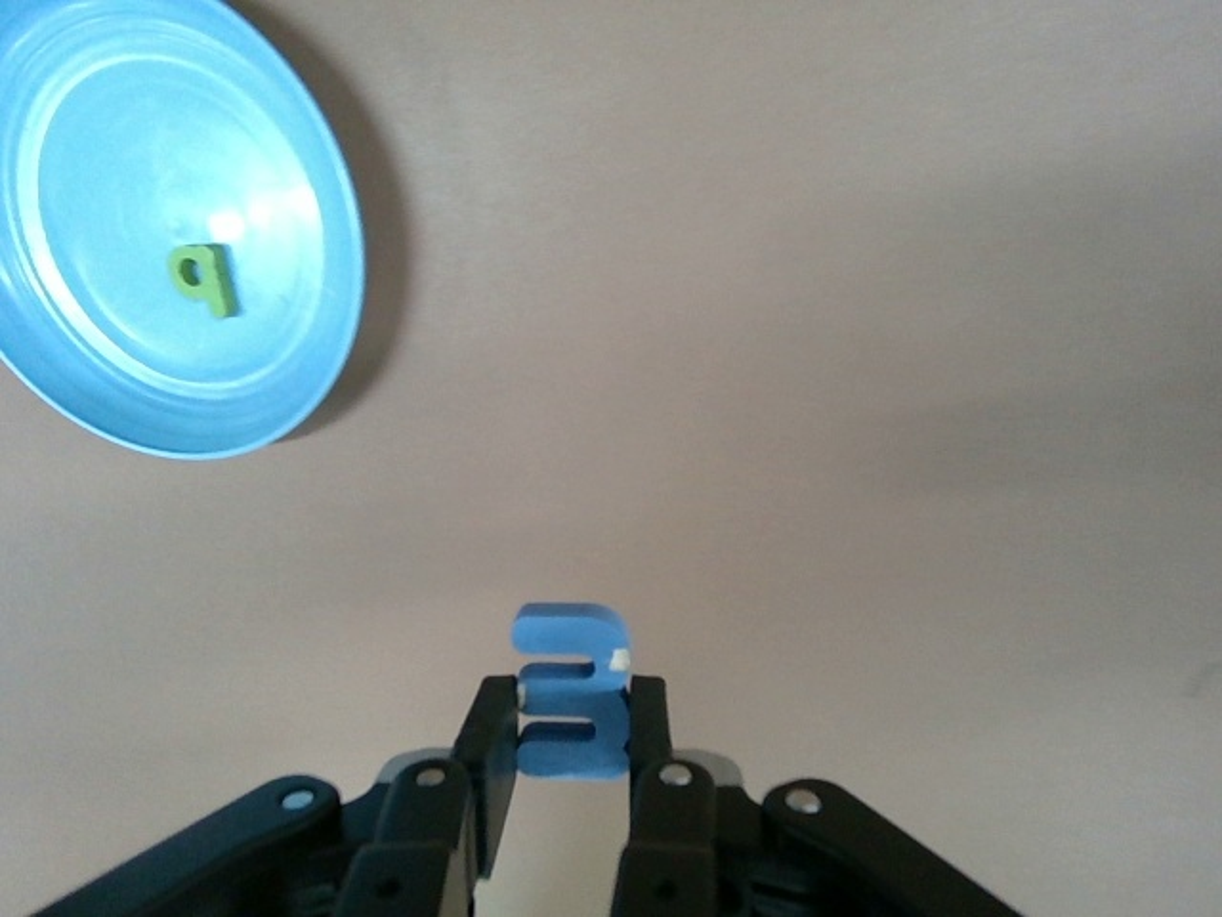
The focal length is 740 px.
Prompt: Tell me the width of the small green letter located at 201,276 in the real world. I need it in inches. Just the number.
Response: 1.0

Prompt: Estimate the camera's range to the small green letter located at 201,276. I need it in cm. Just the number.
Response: 33.0

